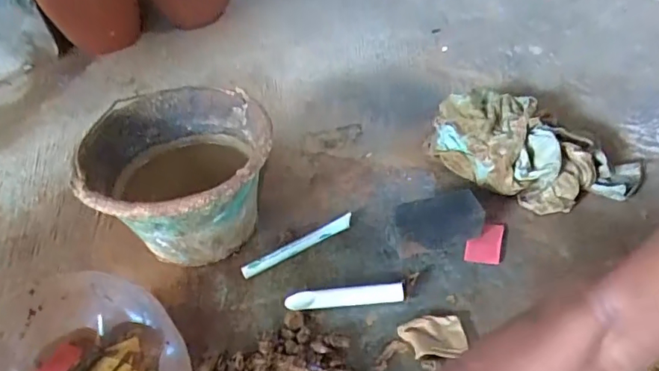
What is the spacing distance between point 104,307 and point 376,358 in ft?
1.070

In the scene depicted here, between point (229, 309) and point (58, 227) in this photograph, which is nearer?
point (229, 309)

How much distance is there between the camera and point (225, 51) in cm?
113.8

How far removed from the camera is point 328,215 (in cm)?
74.3

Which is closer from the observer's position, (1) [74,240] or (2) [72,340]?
(2) [72,340]

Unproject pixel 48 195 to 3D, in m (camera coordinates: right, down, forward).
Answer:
(-0.473, 0.017, 0.818)

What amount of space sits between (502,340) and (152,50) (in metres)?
1.163

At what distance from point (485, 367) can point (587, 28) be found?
940 millimetres

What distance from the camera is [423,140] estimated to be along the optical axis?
32.52 inches

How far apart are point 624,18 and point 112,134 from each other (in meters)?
1.055

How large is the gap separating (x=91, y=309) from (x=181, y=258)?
0.128 m

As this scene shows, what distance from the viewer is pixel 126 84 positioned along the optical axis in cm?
108.0

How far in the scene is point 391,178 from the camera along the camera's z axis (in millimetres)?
766

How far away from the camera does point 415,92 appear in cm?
89.3

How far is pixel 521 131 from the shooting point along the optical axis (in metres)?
0.726

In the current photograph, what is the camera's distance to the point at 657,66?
92.8cm

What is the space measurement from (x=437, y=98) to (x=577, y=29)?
1.166 ft

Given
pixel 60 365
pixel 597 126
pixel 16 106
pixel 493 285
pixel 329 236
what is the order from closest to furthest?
1. pixel 60 365
2. pixel 493 285
3. pixel 329 236
4. pixel 597 126
5. pixel 16 106

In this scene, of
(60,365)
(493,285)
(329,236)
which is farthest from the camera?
(329,236)

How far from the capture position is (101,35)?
1.160 m

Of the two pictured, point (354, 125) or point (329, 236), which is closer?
point (329, 236)

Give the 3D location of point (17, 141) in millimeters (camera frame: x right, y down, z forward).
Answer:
(-621, -87, 967)

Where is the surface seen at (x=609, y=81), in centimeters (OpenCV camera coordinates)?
(50.1, -18.7, 87.1)
